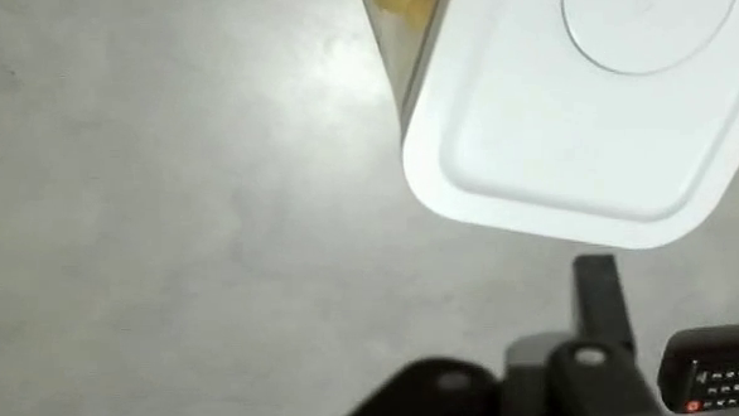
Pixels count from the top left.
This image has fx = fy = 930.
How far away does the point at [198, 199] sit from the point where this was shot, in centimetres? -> 44.2 cm.
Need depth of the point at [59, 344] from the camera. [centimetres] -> 47.7 cm.
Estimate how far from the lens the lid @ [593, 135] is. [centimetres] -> 25.9 cm.
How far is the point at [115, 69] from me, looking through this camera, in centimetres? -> 40.3 cm.
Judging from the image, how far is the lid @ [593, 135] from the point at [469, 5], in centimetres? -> 5.7 cm.
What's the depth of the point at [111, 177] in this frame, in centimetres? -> 43.0 cm.
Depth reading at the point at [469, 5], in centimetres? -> 23.0 cm.
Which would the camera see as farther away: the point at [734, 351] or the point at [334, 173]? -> The point at [734, 351].
